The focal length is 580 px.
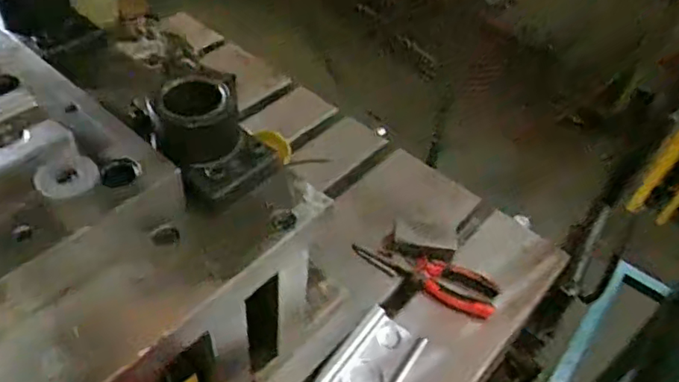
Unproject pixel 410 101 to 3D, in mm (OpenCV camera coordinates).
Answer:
(208, -265, 1708)

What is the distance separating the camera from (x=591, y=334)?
1413mm

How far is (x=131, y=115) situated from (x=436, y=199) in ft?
1.52

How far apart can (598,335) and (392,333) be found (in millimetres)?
961

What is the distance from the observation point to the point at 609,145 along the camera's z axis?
95.0 cm

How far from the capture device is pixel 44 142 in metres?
0.44

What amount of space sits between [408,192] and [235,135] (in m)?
0.37

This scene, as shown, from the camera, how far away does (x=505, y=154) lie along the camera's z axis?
4.366 ft

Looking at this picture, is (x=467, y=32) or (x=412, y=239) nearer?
(x=412, y=239)

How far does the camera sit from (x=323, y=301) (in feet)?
2.28

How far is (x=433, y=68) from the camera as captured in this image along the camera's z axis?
5.168 feet

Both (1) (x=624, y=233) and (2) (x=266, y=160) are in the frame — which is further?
(1) (x=624, y=233)

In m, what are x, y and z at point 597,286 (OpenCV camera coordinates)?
(0.458, 0.169, 1.031)

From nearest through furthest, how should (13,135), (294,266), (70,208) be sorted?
(70,208)
(13,135)
(294,266)

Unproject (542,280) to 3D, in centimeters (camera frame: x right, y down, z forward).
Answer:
(29.4, 12.9, 84.0)

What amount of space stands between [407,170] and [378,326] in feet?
0.82

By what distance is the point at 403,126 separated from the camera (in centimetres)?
177.5

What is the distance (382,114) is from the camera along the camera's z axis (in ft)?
5.93

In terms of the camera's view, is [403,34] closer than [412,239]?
No

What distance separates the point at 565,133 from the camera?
1084mm

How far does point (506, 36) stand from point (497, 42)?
0.04 meters

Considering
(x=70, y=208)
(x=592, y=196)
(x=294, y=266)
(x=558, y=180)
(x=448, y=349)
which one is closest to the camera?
(x=70, y=208)

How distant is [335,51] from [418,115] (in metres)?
0.30
